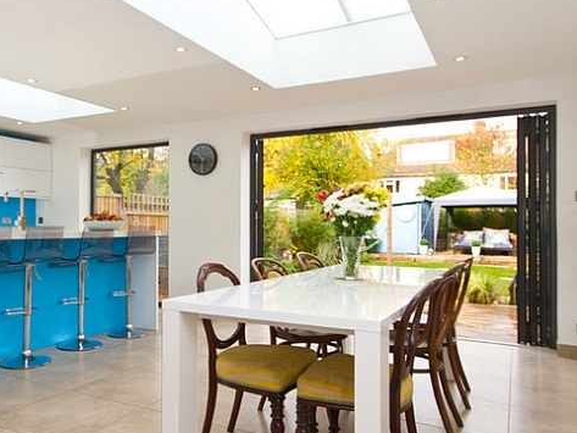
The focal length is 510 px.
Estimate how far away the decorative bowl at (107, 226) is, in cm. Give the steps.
Opposite edges: (83, 225), (125, 225)
Physical span ≈ 36.3 cm
Span in the image = 125 − 83 = 42 px
Depth = focal length × physical span / span in the image = 510 × 36.3 / 42 = 440.8 cm
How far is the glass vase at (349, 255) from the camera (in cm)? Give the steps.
Opposite edges: (351, 235), (351, 280)
Physical span ≈ 25.6 cm
Span in the image = 280 − 235 = 45 px
Depth = focal length × physical span / span in the image = 510 × 25.6 / 45 = 290.1 cm
